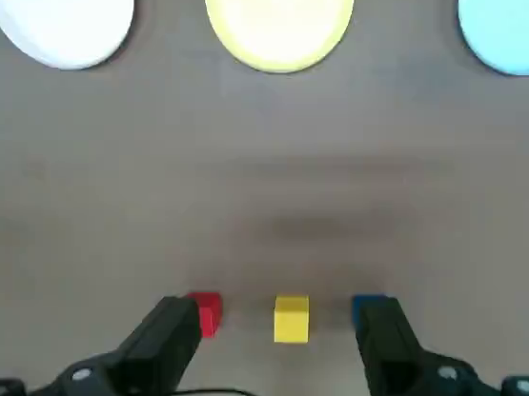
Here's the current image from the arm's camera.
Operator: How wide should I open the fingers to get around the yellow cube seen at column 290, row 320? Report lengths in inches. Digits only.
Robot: 2.0
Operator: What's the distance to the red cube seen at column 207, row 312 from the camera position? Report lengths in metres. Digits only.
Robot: 0.520
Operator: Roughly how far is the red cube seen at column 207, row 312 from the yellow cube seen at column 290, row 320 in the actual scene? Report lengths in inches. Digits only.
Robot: 4.6
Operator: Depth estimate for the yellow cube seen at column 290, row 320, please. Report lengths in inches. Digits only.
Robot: 20.6
